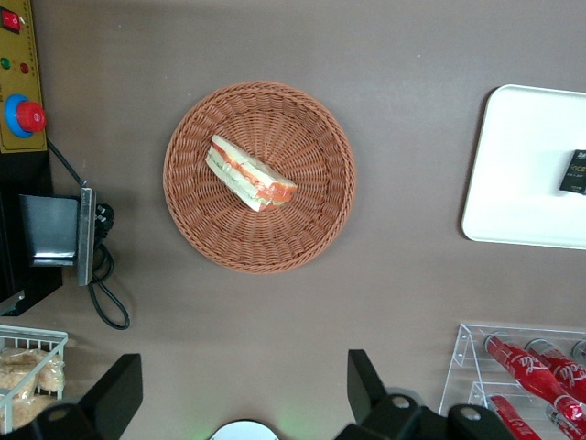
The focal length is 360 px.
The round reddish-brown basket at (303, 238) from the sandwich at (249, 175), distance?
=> 6.3 inches.
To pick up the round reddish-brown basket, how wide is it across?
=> 11.6 inches.
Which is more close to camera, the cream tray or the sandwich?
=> The sandwich.
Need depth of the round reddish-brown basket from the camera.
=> 23.6 inches.
